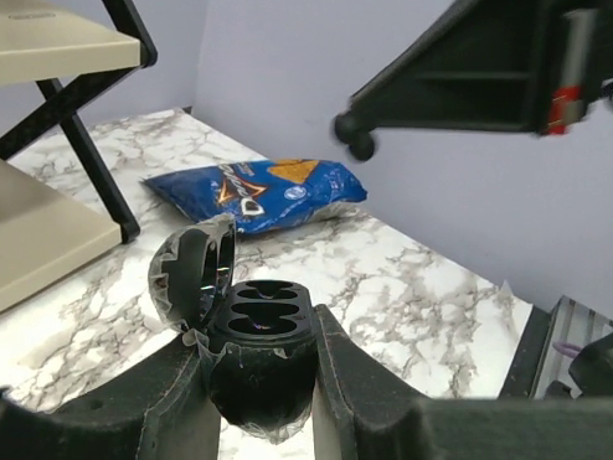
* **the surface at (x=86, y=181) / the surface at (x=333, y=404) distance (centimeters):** 65.2
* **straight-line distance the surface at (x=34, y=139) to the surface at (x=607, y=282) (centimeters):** 76.6
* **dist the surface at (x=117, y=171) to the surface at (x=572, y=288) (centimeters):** 67.5
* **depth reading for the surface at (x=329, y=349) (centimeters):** 10.4
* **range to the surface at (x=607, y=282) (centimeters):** 68.2
